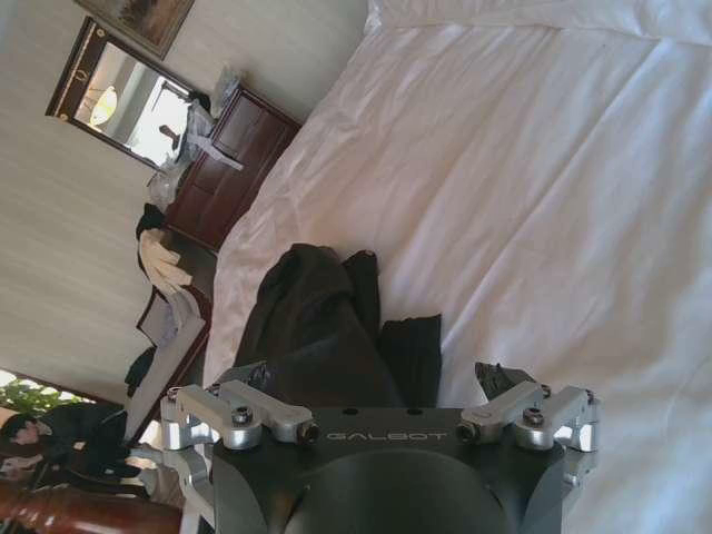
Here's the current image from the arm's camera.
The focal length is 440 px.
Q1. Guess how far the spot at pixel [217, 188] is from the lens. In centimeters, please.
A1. 318.3 centimeters.

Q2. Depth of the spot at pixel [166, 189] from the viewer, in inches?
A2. 124.6 inches.

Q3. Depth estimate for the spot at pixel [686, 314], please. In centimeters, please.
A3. 27.6 centimeters.

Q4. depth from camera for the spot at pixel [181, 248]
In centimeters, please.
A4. 330.6 centimeters.

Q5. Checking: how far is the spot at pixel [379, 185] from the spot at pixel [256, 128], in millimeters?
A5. 2540 millimeters.

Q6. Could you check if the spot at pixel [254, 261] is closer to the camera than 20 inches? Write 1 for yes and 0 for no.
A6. 0

